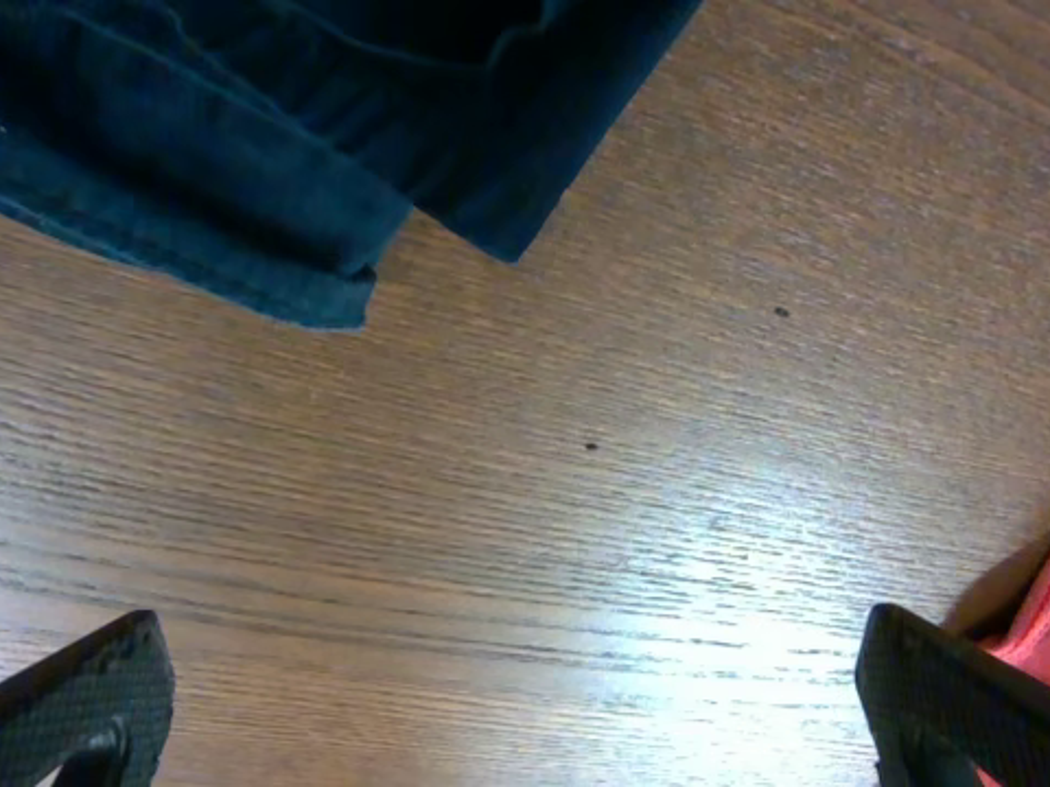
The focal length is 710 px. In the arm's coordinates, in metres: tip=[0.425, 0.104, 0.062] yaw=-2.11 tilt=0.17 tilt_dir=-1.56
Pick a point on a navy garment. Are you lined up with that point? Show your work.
Navy garment: at (219, 138)
Spot straight below the gripper: (472, 431)
Offset right in the picture ≈ -0.038 m
Offset up in the picture ≈ 0.064 m
Picture right, in the arm's axes = (cos(yaw), sin(yaw)) = (cos(-2.11), sin(-2.11)) = (-0.513, -0.858)
Picture up, in the arm's axes = (-sin(yaw), cos(yaw)) = (0.858, -0.513)
Move = offset right × picture right + offset up × picture up = -0.038 × (-0.513, -0.858) + 0.064 × (0.858, -0.513) = (0.074, 0.000) m
Goal = tip + move = (0.425, 0.104) + (0.074, 0.000) = (0.499, 0.104) m
Length of the move = √(0.074² + 0.000²) = 0.074 m
Lined up (within 0.02 m)? 0.074 ≥ 0.02, so no
